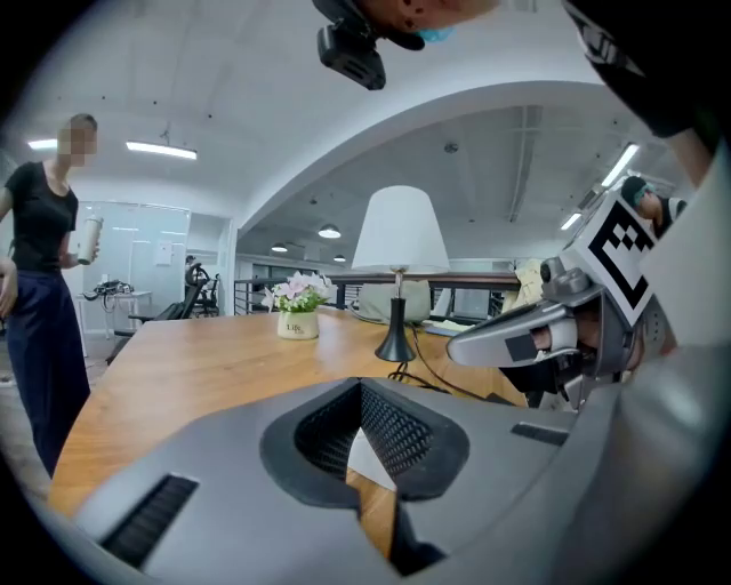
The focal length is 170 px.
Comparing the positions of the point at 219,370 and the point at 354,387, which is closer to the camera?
the point at 354,387

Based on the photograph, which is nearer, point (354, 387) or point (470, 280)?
point (354, 387)

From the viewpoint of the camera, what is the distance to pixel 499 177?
2408mm

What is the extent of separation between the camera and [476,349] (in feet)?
0.379

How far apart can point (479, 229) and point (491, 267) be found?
55.89 inches

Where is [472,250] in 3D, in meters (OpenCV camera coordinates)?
(3.400, -1.341, 4.794)

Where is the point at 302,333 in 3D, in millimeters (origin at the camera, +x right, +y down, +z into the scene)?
(-172, 111, 466)

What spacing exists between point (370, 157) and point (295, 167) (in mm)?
1407

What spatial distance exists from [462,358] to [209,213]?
4459mm

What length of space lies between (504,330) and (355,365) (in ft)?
0.934

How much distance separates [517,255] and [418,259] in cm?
572.5

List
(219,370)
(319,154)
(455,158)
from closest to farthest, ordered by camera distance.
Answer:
1. (219,370)
2. (319,154)
3. (455,158)

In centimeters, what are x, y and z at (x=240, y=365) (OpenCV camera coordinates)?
(-24.1, 14.0, 28.4)

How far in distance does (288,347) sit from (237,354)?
12.2 cm

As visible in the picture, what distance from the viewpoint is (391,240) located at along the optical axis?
0.964 ft

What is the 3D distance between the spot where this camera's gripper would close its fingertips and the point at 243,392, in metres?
0.226

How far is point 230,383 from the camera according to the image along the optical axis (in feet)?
0.719

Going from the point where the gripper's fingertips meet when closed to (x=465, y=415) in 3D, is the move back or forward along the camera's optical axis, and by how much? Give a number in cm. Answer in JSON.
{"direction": "back", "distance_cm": 5.5}

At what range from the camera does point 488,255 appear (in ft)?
14.732

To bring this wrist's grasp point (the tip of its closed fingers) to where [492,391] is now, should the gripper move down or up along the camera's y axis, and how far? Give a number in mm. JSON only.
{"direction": "down", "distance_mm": 105}

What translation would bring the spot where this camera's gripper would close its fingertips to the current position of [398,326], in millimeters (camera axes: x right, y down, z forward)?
(71, 20, 274)

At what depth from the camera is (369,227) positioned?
0.328 metres

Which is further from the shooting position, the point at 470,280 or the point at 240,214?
the point at 240,214

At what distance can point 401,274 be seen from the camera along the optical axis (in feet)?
1.271

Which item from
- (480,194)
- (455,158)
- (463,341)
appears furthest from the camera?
(480,194)

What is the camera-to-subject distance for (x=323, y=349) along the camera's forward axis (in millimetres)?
411

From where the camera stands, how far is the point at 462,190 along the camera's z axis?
305.7 centimetres
